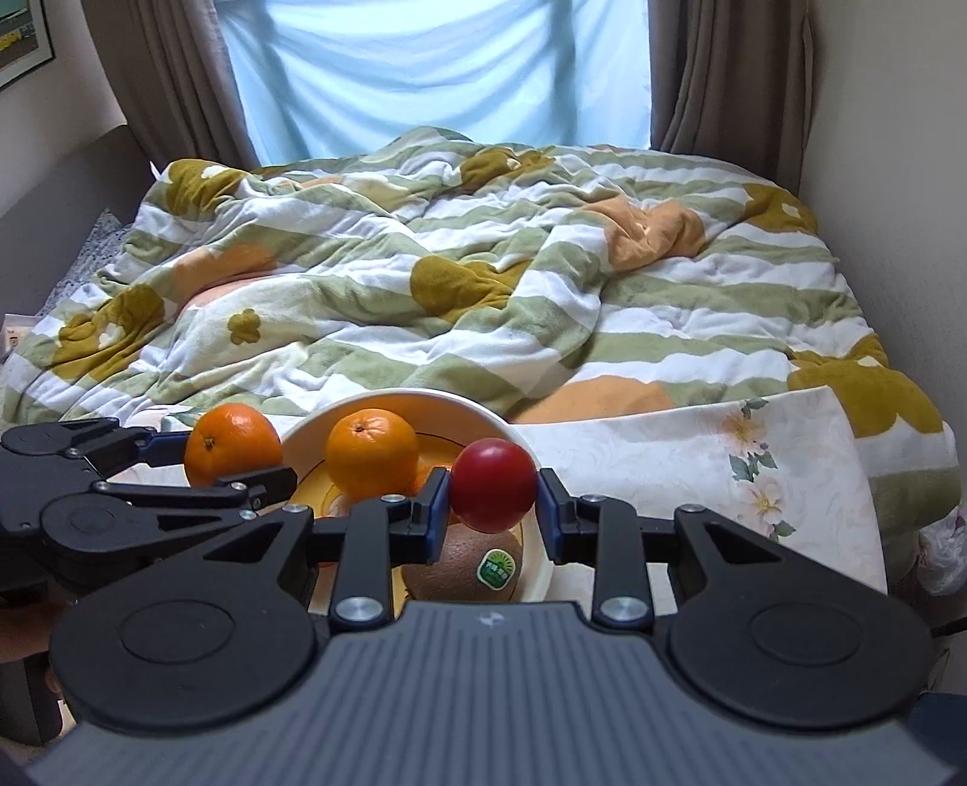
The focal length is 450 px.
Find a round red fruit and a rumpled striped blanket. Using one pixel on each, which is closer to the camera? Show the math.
Round red fruit: at (491, 478), depth ≈ 12.9 cm
Rumpled striped blanket: at (483, 289), depth ≈ 63.2 cm
Comparison: 12.9 < 63.2
Closer to the camera: round red fruit
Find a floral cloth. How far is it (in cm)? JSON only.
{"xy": [694, 459], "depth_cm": 27.2}
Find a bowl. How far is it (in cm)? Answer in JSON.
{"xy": [423, 397], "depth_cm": 28.7}
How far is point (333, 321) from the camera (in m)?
0.672
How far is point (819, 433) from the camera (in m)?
0.254
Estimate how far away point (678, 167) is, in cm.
93.0
